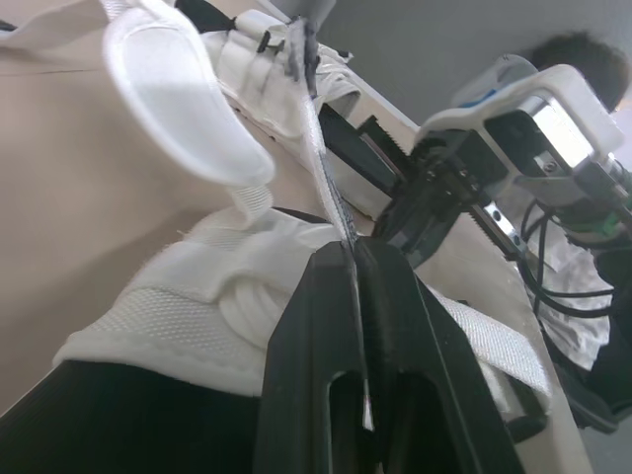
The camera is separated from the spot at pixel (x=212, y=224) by 14.3cm.
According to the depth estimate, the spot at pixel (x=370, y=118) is 23.5cm from the camera.
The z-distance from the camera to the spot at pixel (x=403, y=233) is 19.9cm.
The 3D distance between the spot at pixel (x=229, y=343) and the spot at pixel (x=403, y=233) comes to 12.8cm.
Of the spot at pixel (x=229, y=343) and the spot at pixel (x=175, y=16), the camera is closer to the spot at pixel (x=229, y=343).
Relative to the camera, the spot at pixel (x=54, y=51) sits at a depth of 21.5cm.
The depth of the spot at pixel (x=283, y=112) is 29.5cm.
